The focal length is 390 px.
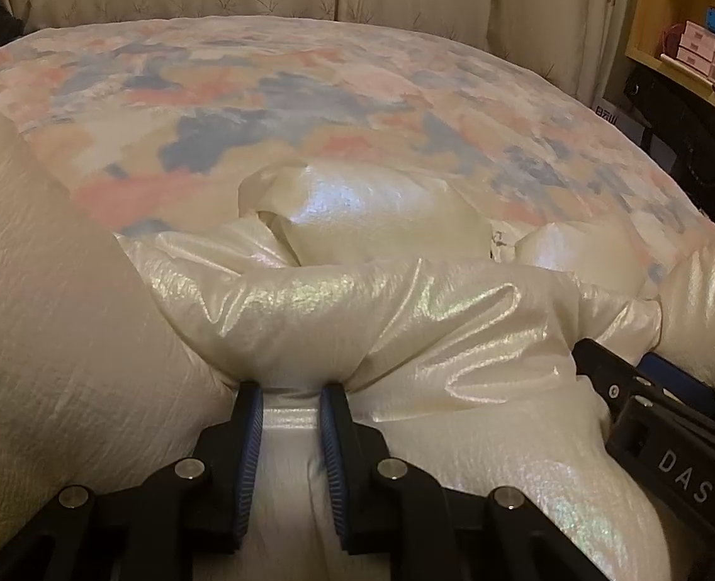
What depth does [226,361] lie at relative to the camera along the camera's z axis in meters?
0.11

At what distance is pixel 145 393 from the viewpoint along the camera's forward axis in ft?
0.26

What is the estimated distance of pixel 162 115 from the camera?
0.30 meters

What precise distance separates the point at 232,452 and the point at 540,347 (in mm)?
124

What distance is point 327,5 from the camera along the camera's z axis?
1044mm

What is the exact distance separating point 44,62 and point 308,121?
56.1 centimetres

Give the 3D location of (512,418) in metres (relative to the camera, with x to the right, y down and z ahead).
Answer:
(0.054, 0.043, 0.120)

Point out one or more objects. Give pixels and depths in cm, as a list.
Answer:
- floral bed (304,102): 37.4 cm

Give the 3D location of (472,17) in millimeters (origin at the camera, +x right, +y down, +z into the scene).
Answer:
(476, -1009, 1146)

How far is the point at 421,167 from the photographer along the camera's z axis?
1.019 ft

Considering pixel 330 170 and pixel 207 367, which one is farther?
pixel 330 170

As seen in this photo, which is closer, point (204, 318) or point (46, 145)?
point (204, 318)

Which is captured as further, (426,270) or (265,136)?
(265,136)

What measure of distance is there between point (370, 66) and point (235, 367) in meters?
0.58

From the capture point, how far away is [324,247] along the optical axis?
0.488 feet

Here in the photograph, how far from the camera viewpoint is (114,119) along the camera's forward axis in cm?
28.4

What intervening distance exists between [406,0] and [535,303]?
1.38m

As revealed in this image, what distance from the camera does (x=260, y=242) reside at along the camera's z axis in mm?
148
